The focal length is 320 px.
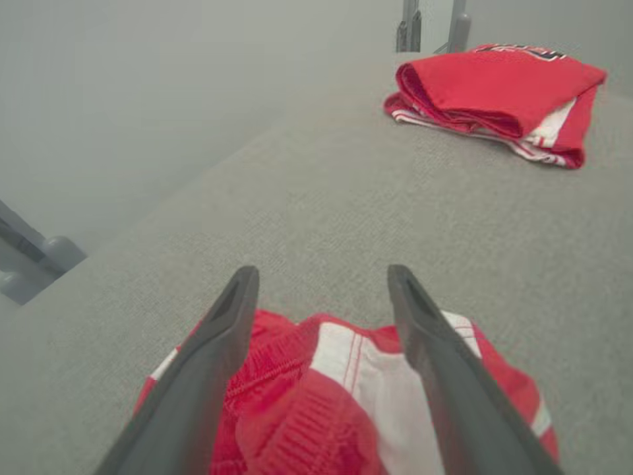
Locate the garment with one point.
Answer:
(341, 396)

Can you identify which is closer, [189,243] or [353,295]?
[353,295]

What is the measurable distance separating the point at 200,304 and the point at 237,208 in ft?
0.324

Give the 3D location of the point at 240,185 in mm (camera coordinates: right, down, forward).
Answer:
(-73, -50, 319)

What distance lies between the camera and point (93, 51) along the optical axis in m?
0.445

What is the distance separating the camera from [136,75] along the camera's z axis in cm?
49.6

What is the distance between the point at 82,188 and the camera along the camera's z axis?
51.3 cm

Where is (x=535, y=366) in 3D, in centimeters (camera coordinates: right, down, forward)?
(12.3, 7.3, 17.2)

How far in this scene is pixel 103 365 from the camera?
0.695 feet

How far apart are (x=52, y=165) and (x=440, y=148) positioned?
0.522m

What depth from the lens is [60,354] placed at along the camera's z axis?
22.6 cm

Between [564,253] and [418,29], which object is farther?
[418,29]

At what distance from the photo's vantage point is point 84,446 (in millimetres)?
180

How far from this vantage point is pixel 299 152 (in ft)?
1.109

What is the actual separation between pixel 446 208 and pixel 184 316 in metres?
0.211

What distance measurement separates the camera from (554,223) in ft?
0.759

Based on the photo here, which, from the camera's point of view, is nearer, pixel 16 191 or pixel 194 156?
pixel 16 191

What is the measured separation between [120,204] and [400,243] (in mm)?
522
